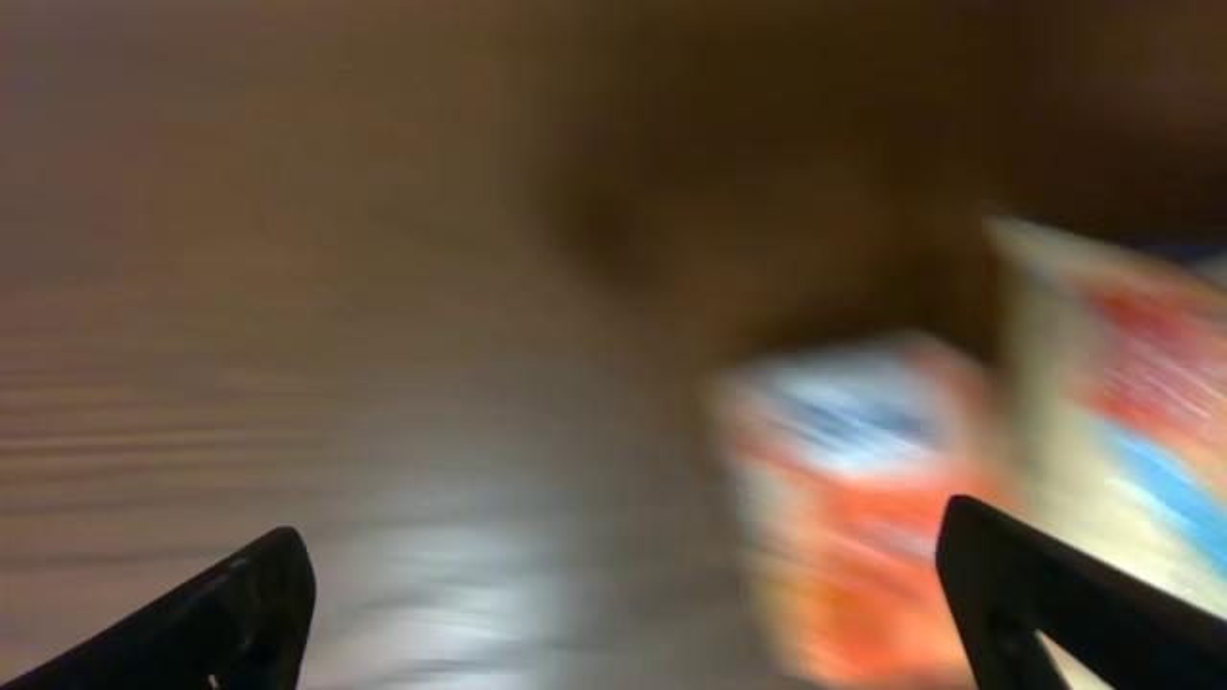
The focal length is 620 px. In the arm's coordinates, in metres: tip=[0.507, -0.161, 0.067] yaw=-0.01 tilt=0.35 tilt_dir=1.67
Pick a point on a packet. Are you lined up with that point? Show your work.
Packet: at (854, 424)
Going straight down, the gripper lands at: (619, 445)
Offset right in the image ≈ 0.059 m
Offset up in the image ≈ 0.010 m
Image right, in the arm's axes = (cos(yaw), sin(yaw)) = (cos(-0.01), sin(-0.01)) = (1.000, -0.010)
Image up, in the arm's axes = (-sin(yaw), cos(yaw)) = (0.010, 1.000)
Move = offset right × image right + offset up × image up = 0.059 × (1.000, -0.010) + 0.010 × (0.010, 1.000) = (0.059, 0.009) m
Target = tip + move = (0.507, -0.161) + (0.059, 0.009) = (0.566, -0.152) m
Distance to move = √(0.059² + 0.009²) = 0.060 m
Lined up (within 0.02 m)? 0.060 ≥ 0.02, so no
